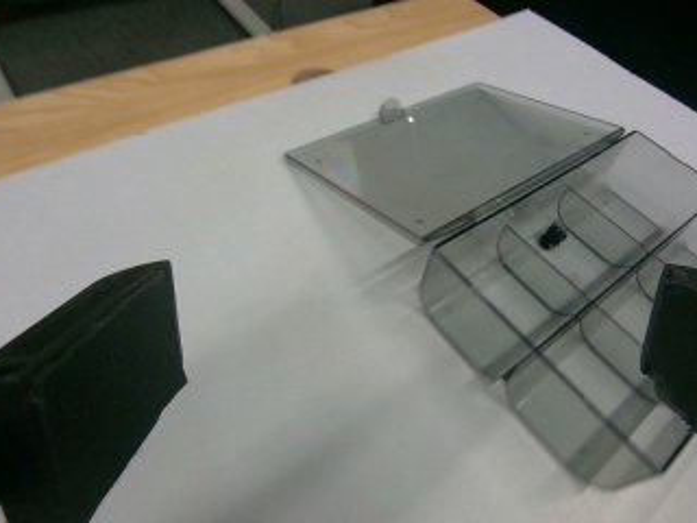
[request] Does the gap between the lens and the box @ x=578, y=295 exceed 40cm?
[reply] no
